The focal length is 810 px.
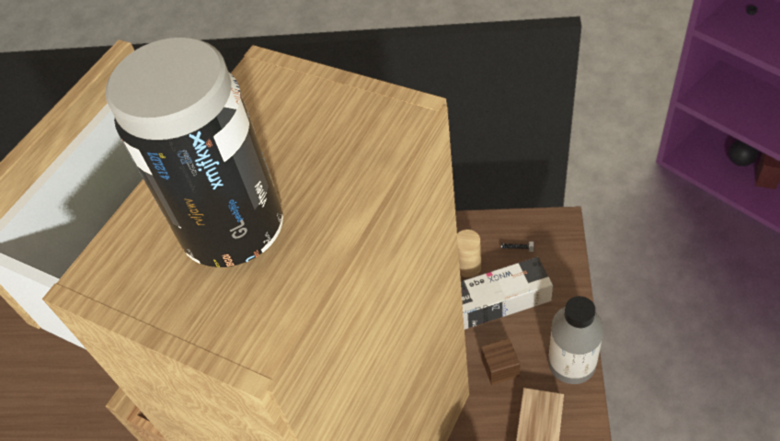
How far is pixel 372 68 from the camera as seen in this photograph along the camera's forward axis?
1116mm

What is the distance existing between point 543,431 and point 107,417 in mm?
493

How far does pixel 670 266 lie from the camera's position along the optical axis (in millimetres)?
1913

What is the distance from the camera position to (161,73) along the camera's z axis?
1.295ft

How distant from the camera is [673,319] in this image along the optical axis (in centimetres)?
183.1

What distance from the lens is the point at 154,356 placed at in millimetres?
459

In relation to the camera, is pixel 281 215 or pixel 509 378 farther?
pixel 509 378

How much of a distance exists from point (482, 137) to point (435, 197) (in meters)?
0.665

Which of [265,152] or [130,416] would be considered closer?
[265,152]

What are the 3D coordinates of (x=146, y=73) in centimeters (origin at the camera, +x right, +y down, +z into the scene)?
(-11.9, -7.2, 39.6)

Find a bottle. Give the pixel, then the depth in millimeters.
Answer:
(575,341), 822 millimeters

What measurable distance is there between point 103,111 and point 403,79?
1.867 ft

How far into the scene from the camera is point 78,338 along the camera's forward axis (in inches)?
20.29

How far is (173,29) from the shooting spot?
2645 mm

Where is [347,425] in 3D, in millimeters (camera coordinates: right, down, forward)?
(-29, 141, 554)

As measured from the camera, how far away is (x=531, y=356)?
91.7cm

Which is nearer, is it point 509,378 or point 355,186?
point 355,186

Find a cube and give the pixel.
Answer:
(500, 361)

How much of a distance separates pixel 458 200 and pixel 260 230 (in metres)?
0.907
